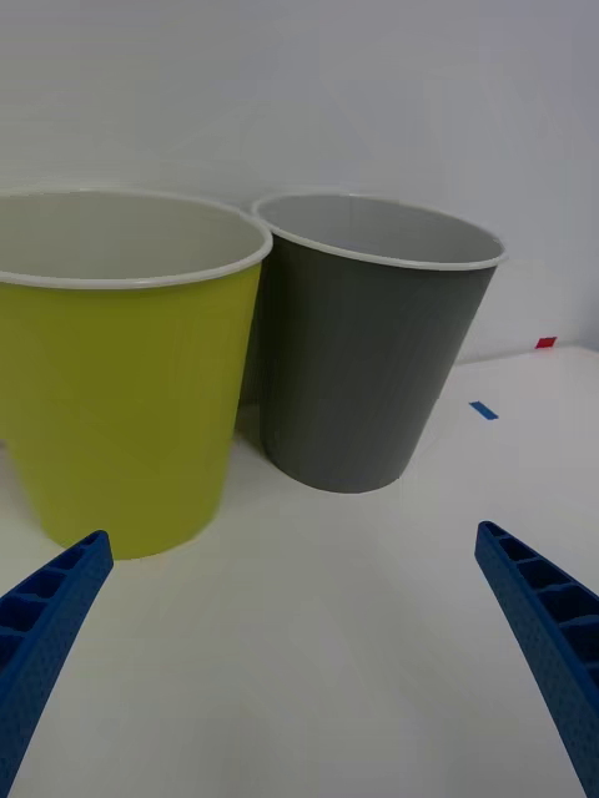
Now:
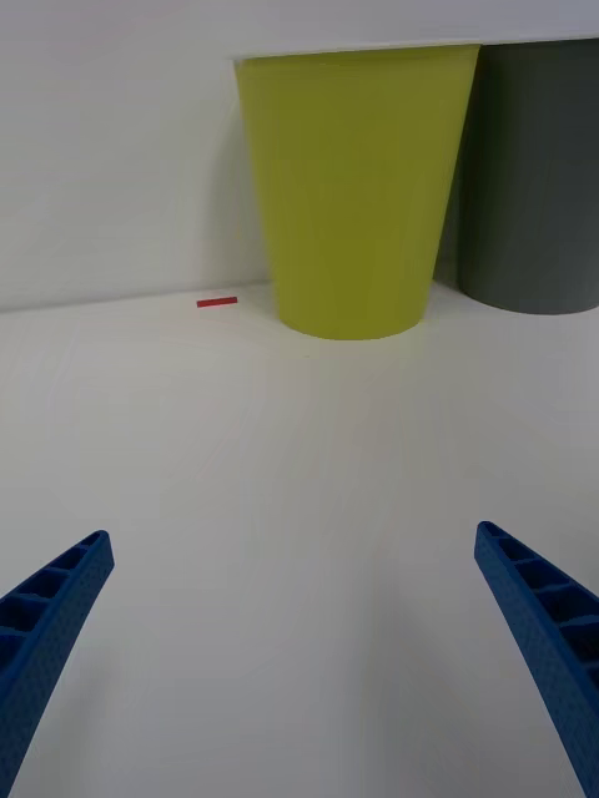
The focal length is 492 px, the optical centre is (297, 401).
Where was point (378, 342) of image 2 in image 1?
[167, 560]
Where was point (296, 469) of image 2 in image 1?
out of view
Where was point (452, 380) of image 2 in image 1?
[251, 631]
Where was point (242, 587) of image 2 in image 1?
out of view
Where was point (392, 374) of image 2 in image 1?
[179, 628]
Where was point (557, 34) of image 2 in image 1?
[354, 190]
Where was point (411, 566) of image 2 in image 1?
out of view
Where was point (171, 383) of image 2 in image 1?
out of view
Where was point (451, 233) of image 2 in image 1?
[256, 381]
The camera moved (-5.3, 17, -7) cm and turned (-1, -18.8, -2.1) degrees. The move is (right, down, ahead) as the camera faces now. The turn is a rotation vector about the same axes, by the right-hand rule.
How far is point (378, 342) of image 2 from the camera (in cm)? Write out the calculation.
Same point in image 1: (167, 560)
Lens distortion: small
Without the rotation = (167, 560) rotated by (1, 18.8, 2.1) degrees = (326, 544)
Shift in y = 544 - 342 = 202 px
Pixels from centre = 544 - 401 = 143 px
Depth = (focal length * move down - pixels from centre * move ahead) / shift = (492 * 17 - 143 * (-7)) / 202 = (8364 - (-1001)) / 202 = 9365 / 202 = 46.4 cm
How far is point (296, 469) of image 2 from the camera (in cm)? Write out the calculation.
Same point in image 1: out of view, so can't triangulate
Estimated depth ≈ 32.1 cm
